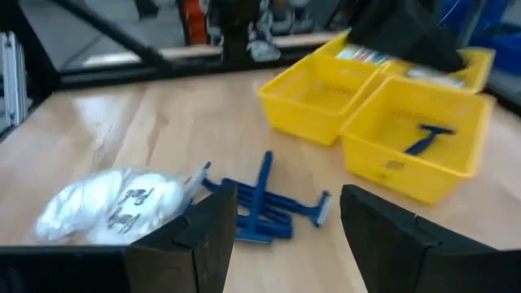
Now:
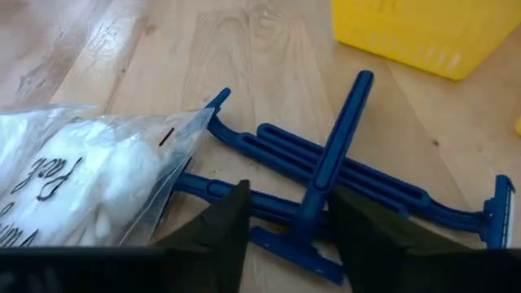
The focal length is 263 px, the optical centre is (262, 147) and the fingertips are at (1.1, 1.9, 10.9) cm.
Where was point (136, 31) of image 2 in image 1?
[157, 123]
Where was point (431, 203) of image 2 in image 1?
[298, 205]
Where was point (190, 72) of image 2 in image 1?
[190, 147]
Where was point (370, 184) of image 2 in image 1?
[275, 200]
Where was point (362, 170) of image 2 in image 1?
[273, 194]
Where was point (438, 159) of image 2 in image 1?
[311, 183]
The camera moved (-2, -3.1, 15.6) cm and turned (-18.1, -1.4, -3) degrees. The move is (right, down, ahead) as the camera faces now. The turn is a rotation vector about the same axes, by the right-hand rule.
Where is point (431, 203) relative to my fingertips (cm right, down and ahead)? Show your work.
In image 1: (298, 205)
Lens distortion: small
Without the rotation = (298, 205) rotated by (18.1, 1.4, 3) degrees = (303, 123)
Parallax in x = 303 - 431 = -128 px
Pixels from centre = 303 - 262 = 41 px
Depth = (focal length * move right - pixels from centre * move ahead) / parallax = (263 * (-2) - 41 * 15.6) / (-128) = (-526 - 639.6) / (-128) = -1165.6 / (-128) = 9.1 cm
Right of the camera = (x - centre x) * depth / focal length = (431 - 262) * 9.1 / 263 = 5.8 cm
Down from the camera = (y - centre y) * depth / focal length = (203 - 147) * 9.1 / 263 = 1.9 cm
Offset = (right, down, depth) - fingertips = (5.8, 1.9, 9.1) - (1.1, 1.9, 10.9) = (4.7, 0.0, -1.8) cm
Would closing now pinch that exact spot? maybe
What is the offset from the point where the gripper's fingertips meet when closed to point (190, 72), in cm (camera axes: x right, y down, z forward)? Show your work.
In image 1: (190, 147)
Lens distortion: too large to triangulate
Depth ≈ 14.6 cm
Right of the camera = (x - centre x) * depth / focal length = (190 - 262) * 14.6 / 263 = -4.0 cm
Down from the camera = (y - centre y) * depth / focal length = (72 - 147) * 14.6 / 263 = -4.2 cm
Offset = (right, down, depth) - fingertips = (-4.0, -4.2, 14.6) - (1.1, 1.9, 10.9) = (-5.1, -6.1, 3.7) cm
Would closing now pinch that exact spot? no
